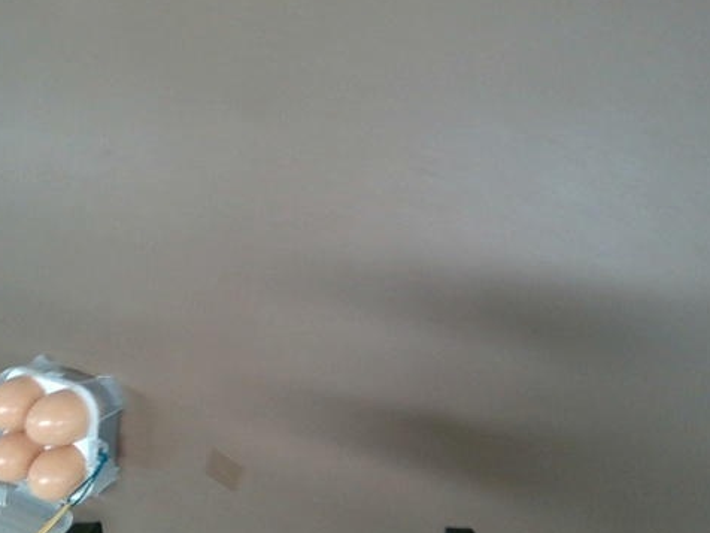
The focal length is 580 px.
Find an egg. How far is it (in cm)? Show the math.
Pixel: (60, 418)
Edges: (29, 434), (85, 406)
Size in pixels = sqrt((85 - 29)^2 + (434 - 406)^2) = 63 px
Actual size: about 4.8 cm
Distance from the camera = focal length * actual size / size in pixels = 580 * 4.8 / 63 = 44.2 cm
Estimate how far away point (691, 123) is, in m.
0.303
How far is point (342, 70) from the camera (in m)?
0.370
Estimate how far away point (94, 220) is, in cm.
45.9
